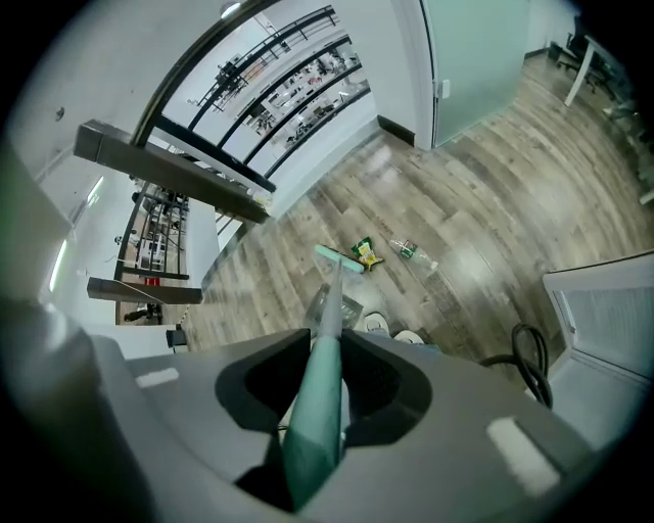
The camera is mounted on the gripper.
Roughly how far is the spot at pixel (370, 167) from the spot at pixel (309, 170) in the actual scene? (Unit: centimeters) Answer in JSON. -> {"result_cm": 39.8}
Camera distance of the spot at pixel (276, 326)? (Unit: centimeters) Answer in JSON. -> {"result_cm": 98.5}
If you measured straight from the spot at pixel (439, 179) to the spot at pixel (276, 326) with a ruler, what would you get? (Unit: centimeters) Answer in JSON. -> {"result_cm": 133.7}
